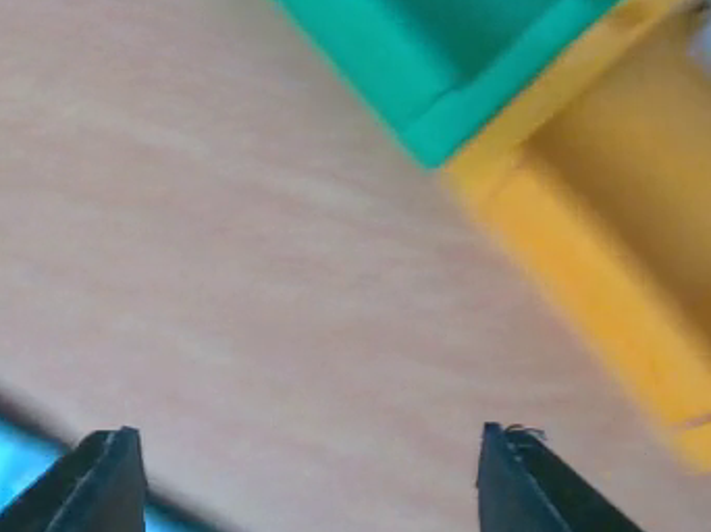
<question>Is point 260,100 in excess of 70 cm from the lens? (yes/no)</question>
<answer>no</answer>
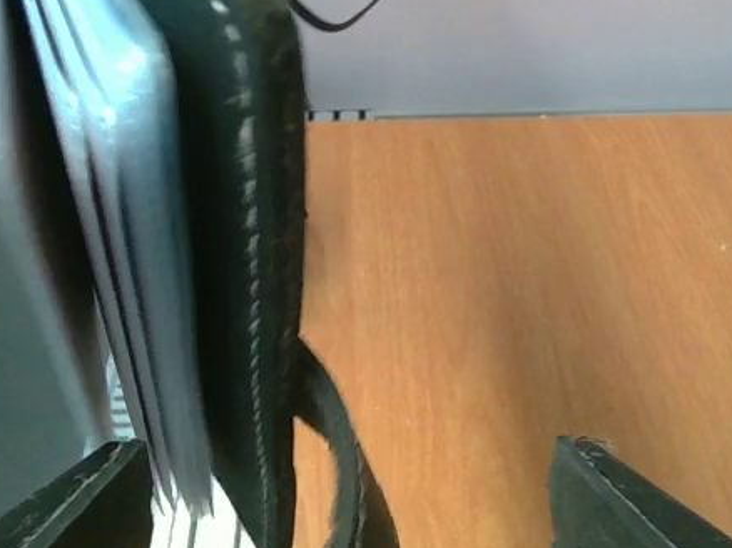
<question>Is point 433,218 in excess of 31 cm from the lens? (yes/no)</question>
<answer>yes</answer>
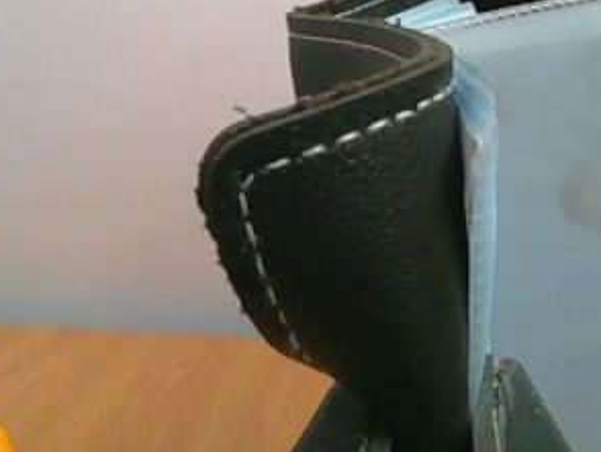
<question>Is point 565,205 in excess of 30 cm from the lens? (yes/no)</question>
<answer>no</answer>
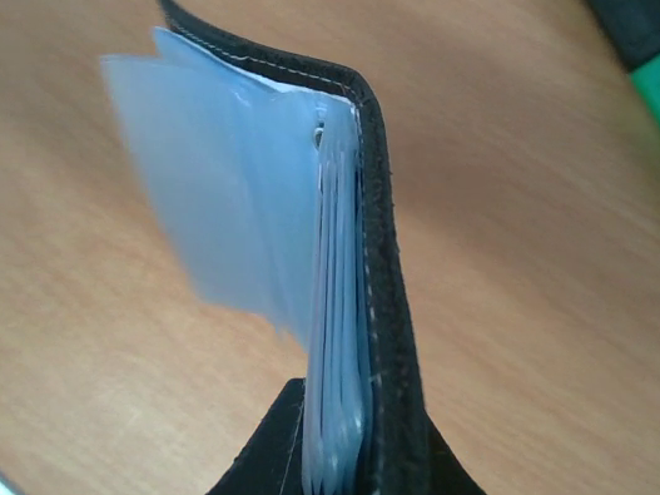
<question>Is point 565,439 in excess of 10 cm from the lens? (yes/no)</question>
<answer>yes</answer>
